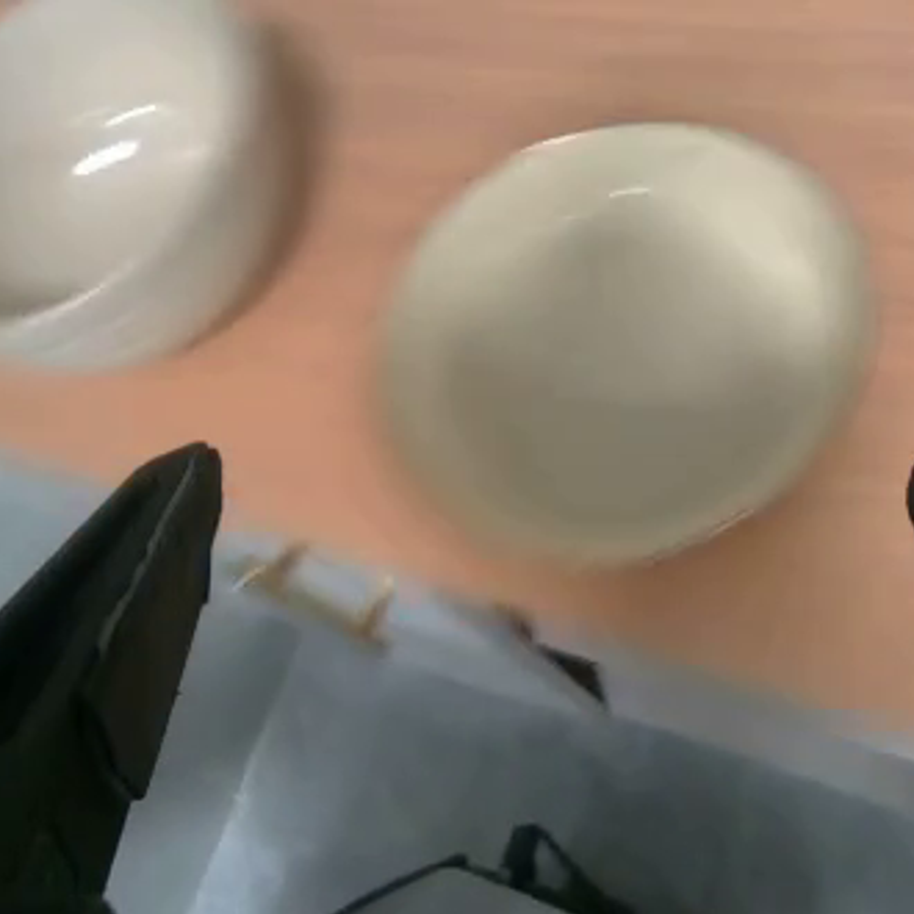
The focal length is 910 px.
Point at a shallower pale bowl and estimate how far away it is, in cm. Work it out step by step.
Pixel: (624, 330)
Opposite edges: (378, 389), (868, 300)
Size in the image = √((868 − 378)² + (389 − 300)²) = 498 px
Actual size ≈ 16.6 cm
Depth = focal length × actual size / size in the image = 910 × 16.6 / 498 = 30.3 cm
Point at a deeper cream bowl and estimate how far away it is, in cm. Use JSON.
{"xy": [67, 181], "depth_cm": 38.0}
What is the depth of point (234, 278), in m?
0.333
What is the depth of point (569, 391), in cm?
30.6
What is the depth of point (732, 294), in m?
0.303
